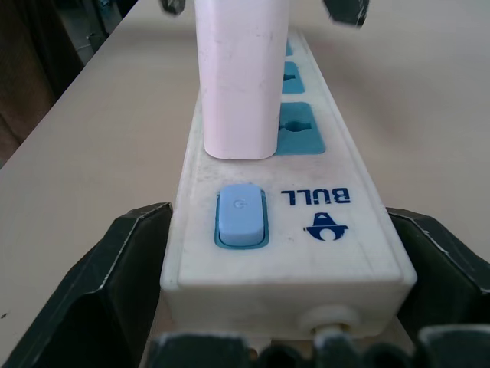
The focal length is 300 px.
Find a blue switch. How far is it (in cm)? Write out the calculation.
Location: (242, 216)
Edges: (218, 215), (263, 215)
Apparent size = 263 − 218 = 45 px
Actual size ≈ 1.1 cm
Distance = focal length × actual size ÷ apparent size = 300 × 1.1 ÷ 45 = 7.3 cm
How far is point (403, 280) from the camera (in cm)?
6.4
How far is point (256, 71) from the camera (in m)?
0.074
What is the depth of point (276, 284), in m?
0.064
